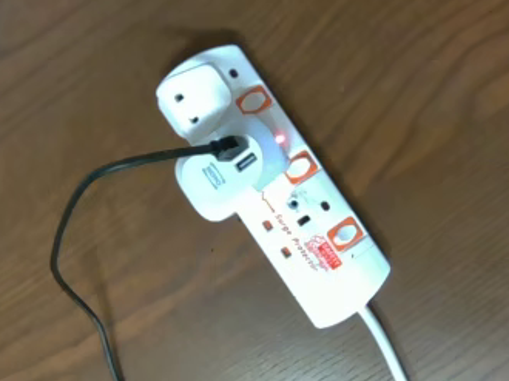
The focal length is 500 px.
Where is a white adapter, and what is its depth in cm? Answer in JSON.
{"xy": [270, 185], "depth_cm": 33.8}
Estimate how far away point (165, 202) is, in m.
0.384
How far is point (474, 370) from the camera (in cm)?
35.2
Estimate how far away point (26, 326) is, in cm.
42.0
